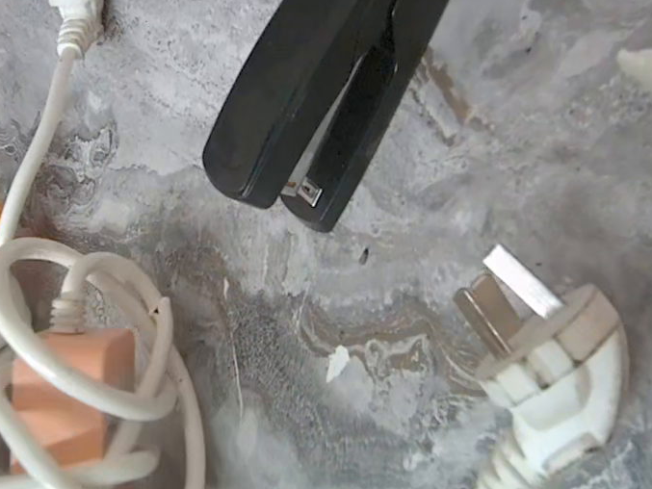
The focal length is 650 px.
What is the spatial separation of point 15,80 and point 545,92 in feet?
1.186

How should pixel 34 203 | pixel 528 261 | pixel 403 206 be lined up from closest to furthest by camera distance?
pixel 528 261
pixel 403 206
pixel 34 203

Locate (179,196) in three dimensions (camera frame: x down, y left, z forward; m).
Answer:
(-0.021, 0.068, 0.287)

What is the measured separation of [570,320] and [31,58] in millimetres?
373

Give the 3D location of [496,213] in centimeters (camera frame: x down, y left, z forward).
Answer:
(-0.9, -4.8, 18.9)

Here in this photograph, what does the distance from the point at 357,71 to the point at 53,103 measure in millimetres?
163

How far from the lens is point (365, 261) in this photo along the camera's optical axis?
21.8cm

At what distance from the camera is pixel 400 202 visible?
21.1 cm

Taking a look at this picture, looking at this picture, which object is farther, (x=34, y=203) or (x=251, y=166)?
(x=34, y=203)

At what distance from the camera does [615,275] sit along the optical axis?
0.168 m

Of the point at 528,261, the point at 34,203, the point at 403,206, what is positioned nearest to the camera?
the point at 528,261

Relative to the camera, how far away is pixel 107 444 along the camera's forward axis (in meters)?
0.228

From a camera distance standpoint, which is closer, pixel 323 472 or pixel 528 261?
pixel 528 261

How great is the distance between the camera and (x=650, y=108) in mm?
164

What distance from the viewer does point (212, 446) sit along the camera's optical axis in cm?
26.0

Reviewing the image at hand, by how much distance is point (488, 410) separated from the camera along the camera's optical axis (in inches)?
7.36

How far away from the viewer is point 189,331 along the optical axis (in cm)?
27.5

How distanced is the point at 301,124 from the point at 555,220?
0.246ft

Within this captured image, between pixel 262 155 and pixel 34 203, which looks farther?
pixel 34 203

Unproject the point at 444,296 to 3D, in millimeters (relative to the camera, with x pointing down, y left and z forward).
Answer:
(14, -34, 198)

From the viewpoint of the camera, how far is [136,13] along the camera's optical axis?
0.322 meters

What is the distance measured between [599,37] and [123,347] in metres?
0.183

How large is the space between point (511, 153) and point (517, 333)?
0.048 metres
